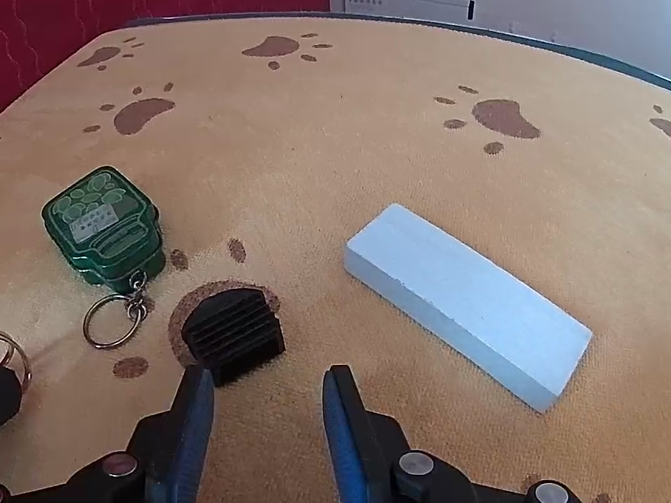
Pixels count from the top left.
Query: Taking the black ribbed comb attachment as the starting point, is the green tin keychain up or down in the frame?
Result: Up.
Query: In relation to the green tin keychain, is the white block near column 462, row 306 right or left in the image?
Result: Right.
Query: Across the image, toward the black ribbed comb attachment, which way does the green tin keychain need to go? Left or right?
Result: Right.
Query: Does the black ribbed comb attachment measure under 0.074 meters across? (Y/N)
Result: Y.
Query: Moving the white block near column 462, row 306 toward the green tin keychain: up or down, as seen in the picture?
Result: Up.
